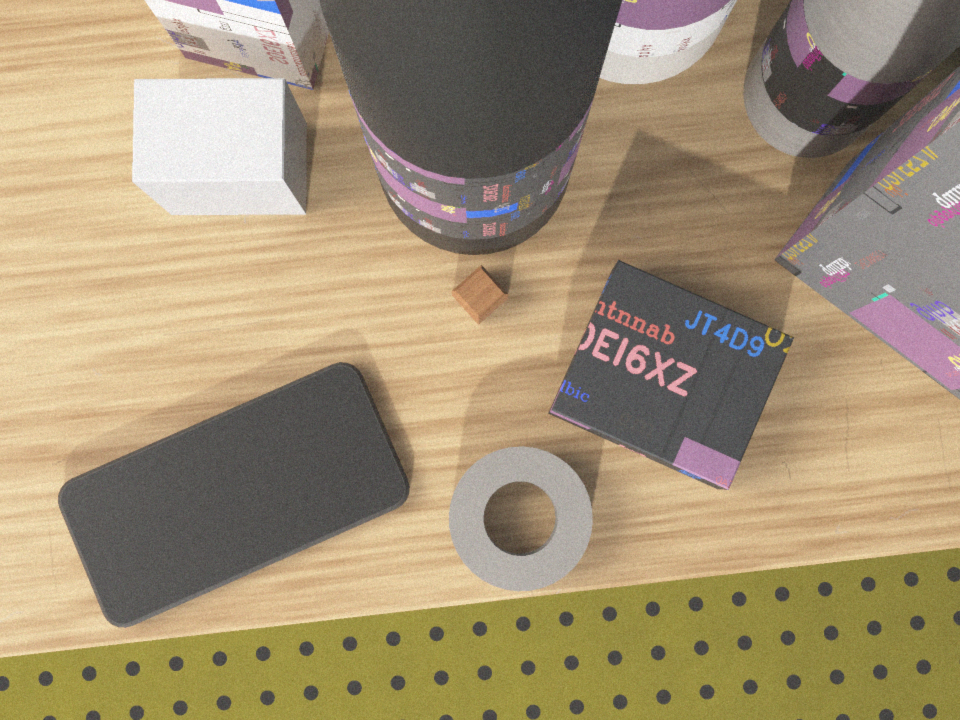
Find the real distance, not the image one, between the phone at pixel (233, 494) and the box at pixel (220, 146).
approx. 6 inches
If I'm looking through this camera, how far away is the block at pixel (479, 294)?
approx. 23 inches
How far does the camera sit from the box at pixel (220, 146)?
approx. 21 inches
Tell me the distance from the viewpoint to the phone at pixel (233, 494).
approx. 23 inches
